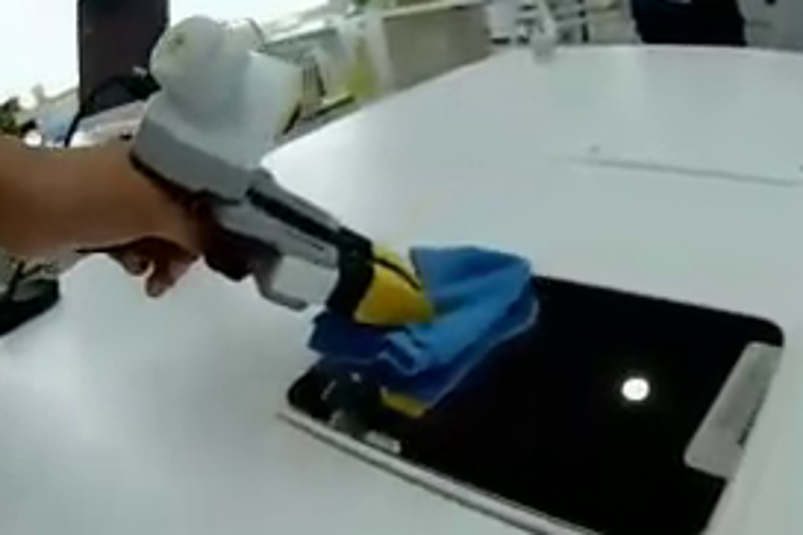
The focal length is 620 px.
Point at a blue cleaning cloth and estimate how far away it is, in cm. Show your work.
Pixel: (483, 292)
Edge pixels: (358, 373), (519, 260)
Apparent span = √((519 − 358)² + (373 − 260)²) = 197 px
Real span ≈ 11.0 cm
Depth = focal length × real span ÷ apparent span = 620 × 11.0 ÷ 197 = 34.6 cm
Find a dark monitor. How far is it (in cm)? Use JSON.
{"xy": [122, 19], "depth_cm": 72.6}
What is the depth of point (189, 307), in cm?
45.5
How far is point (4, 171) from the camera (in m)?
0.205
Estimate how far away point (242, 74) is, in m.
0.243
